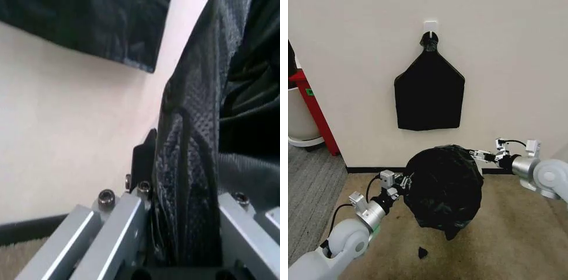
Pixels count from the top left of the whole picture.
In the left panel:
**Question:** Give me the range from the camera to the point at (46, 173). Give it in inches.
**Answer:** Maybe 17.9 in.

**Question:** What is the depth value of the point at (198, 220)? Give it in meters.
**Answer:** 0.081 m or so.

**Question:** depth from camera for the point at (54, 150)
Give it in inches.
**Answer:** Around 17.3 in.

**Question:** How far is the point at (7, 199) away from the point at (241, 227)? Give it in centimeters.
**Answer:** Estimated: 50.1 cm.

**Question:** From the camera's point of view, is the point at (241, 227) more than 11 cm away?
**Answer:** no

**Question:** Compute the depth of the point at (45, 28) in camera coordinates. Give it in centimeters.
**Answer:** Around 28.7 cm.

